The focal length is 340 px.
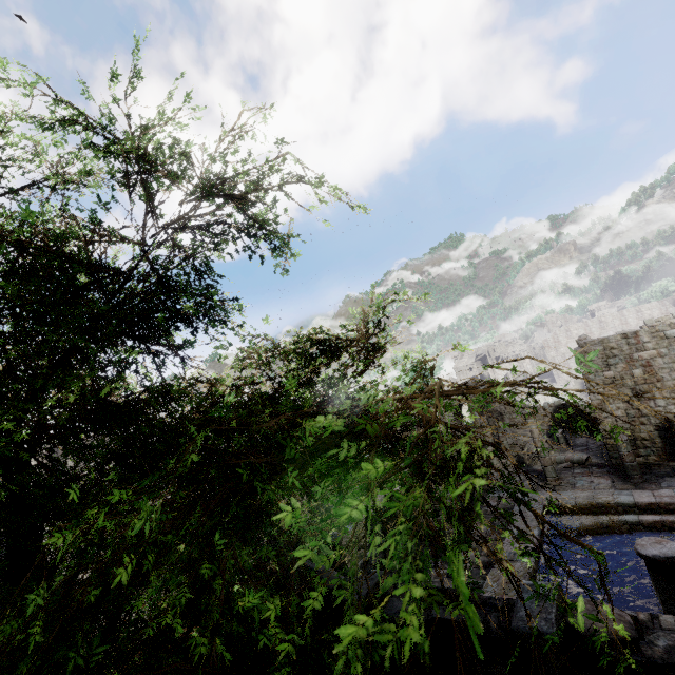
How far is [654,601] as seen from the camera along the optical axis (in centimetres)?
956

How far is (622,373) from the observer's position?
1838cm

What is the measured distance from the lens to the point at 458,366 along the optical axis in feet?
262

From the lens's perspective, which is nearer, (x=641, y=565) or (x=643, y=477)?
(x=641, y=565)

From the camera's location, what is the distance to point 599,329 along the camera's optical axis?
190ft

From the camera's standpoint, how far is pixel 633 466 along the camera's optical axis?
52.5 feet

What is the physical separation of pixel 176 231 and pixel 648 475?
22692 mm

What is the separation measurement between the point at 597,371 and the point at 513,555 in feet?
38.7

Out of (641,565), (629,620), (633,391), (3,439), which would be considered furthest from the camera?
(633,391)

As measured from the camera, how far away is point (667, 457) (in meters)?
17.5

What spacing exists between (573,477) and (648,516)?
4.85 m

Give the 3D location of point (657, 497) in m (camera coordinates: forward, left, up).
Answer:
(13.65, -12.94, -6.46)

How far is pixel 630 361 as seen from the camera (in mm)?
18203

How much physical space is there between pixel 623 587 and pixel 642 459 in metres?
10.9

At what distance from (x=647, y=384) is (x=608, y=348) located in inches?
97.2

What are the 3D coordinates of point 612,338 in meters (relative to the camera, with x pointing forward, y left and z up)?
(18.59, -15.14, -0.03)

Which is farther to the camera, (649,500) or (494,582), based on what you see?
(649,500)

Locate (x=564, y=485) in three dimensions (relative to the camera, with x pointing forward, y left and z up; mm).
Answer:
(17562, -11827, -7711)

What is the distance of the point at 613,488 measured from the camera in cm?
1593

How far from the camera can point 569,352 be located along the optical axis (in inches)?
2405

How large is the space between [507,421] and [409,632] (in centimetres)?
3423

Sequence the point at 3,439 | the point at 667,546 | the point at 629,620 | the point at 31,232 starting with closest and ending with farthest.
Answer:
the point at 31,232 → the point at 3,439 → the point at 629,620 → the point at 667,546
